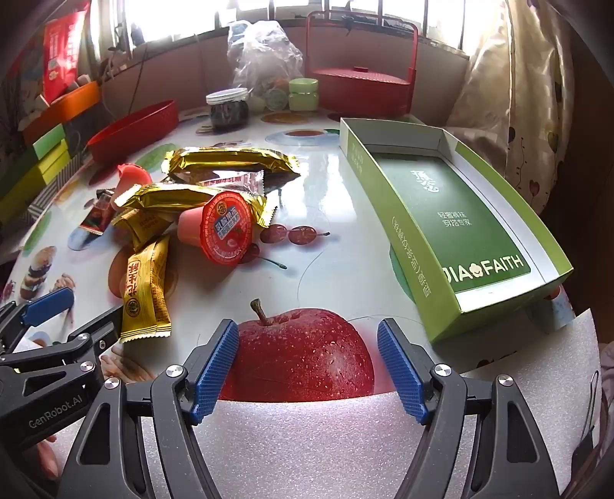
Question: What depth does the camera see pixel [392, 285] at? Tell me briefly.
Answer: Approximately 13.9 centimeters.

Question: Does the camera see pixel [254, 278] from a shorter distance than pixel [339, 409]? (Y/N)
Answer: N.

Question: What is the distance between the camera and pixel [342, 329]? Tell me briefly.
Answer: I'd say 12.3 centimeters.

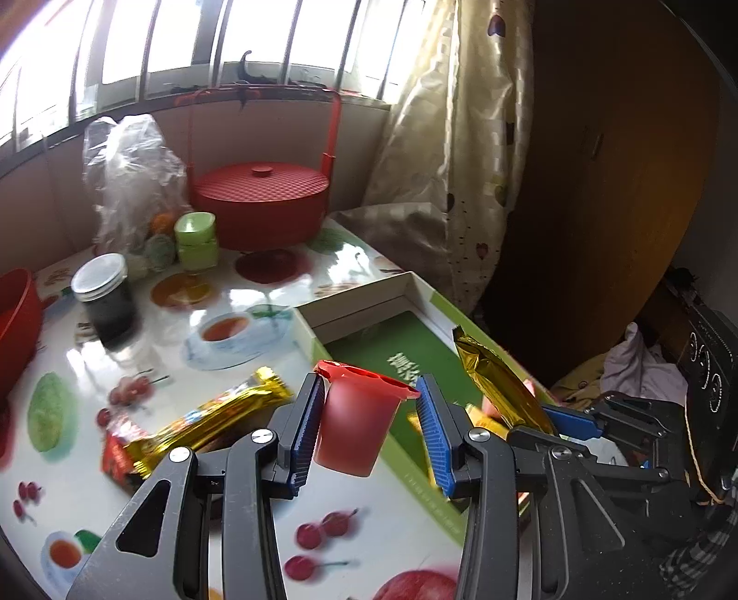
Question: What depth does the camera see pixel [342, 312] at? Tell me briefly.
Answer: Approximately 28.1 centimeters.

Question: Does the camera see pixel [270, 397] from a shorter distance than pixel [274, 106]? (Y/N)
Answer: Y.

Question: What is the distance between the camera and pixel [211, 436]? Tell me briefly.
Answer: I'd say 15.9 centimeters.

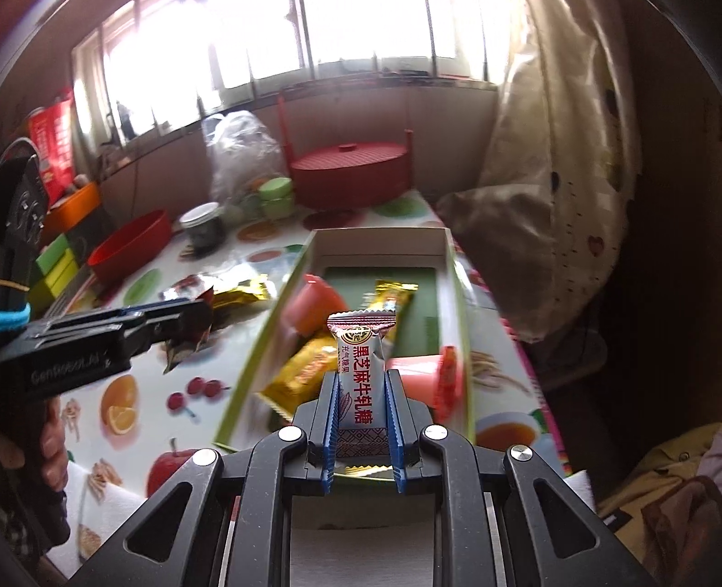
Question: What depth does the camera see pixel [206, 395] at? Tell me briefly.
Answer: Approximately 20.1 centimeters.

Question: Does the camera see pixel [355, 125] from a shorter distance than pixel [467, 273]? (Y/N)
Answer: N.

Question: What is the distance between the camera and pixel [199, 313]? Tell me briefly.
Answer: I'd say 13.8 centimeters.

